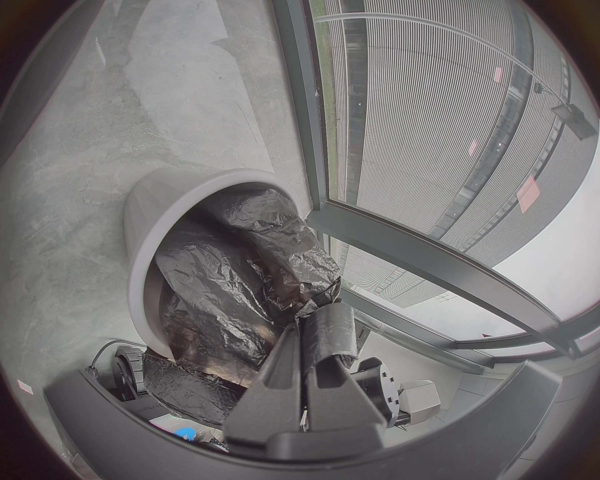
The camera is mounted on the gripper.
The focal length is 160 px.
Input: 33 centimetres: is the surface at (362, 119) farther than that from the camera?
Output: Yes.
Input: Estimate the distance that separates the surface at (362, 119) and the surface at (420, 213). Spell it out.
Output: Forty-three centimetres.
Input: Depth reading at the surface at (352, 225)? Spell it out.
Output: Seventy-four centimetres.
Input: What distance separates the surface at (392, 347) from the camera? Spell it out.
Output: One hundred eighty-six centimetres.
